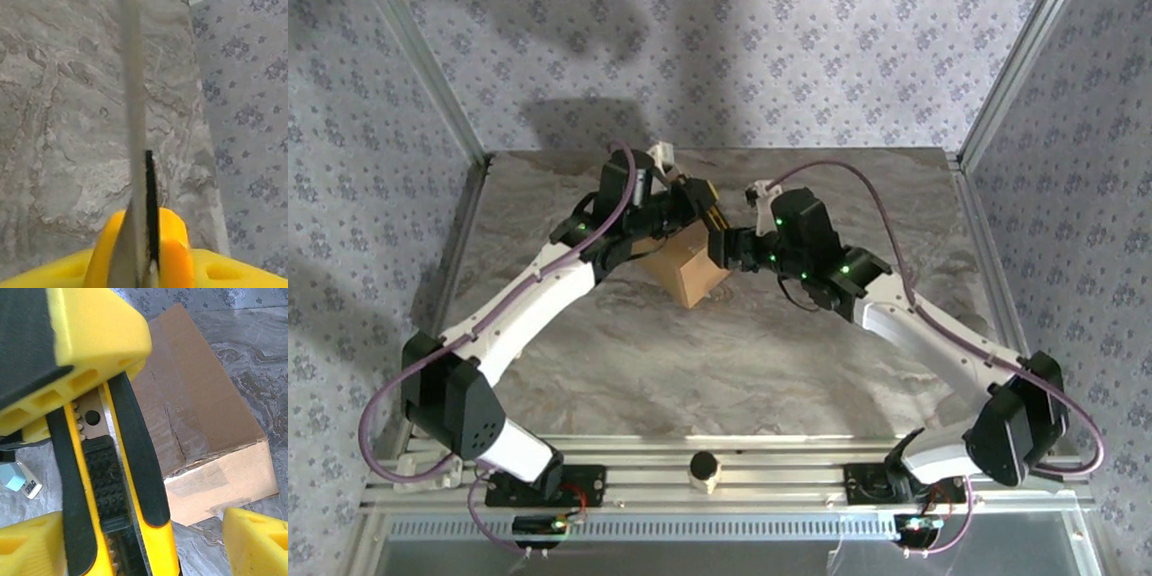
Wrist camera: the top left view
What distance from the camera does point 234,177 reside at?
2.586 ft

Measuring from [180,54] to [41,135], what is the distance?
0.310 metres

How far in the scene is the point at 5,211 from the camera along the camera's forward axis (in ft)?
1.362

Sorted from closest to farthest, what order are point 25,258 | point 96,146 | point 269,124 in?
point 25,258 < point 96,146 < point 269,124

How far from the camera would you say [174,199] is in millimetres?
619

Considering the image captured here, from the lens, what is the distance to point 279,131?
0.745 meters

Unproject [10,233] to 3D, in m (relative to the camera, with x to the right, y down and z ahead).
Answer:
(-0.114, 0.075, 0.416)

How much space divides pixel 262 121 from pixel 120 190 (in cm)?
32.0

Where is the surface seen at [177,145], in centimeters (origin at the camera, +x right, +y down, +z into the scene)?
(4.4, 0.1, 64.8)

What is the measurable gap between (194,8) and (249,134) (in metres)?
0.246

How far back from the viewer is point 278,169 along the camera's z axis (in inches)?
29.31

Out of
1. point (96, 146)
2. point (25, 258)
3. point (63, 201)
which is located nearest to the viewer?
point (25, 258)

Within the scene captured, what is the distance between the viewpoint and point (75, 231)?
0.475m

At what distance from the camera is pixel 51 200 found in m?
0.458

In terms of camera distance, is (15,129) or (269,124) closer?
(15,129)

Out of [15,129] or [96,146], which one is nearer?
[15,129]

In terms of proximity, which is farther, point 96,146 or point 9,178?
point 96,146

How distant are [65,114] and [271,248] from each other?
419 mm

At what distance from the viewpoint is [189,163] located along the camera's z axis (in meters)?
0.661

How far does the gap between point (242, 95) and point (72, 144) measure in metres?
0.379

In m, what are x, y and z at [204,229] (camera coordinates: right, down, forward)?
(0.079, 0.113, 0.657)

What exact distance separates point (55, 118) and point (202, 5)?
0.453 m

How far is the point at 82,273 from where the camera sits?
0.269 ft
